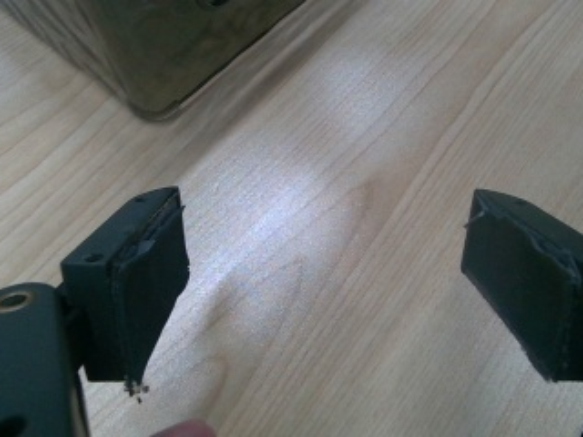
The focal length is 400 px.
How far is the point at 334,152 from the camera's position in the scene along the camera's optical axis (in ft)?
0.505

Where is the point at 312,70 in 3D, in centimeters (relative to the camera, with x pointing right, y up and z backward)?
(0.9, 6.4, -16.9)

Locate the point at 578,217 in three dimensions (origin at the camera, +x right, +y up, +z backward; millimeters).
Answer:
(108, 0, -145)

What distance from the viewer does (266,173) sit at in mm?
150

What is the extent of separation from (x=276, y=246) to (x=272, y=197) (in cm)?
1.9

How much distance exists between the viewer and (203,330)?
5.01 inches

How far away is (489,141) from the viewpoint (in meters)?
0.157

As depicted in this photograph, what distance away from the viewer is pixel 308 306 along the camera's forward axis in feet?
0.429

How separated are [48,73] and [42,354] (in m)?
0.149

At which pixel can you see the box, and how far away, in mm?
(161,62), 140 mm

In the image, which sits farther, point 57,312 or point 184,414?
point 184,414

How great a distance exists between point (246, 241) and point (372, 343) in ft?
0.178

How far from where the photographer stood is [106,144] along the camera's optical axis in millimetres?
153

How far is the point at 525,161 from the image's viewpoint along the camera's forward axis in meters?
0.154

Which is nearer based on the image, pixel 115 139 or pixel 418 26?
pixel 115 139

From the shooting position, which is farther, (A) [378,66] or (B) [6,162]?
(A) [378,66]

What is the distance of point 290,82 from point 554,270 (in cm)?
12.6

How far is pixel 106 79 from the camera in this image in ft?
0.492
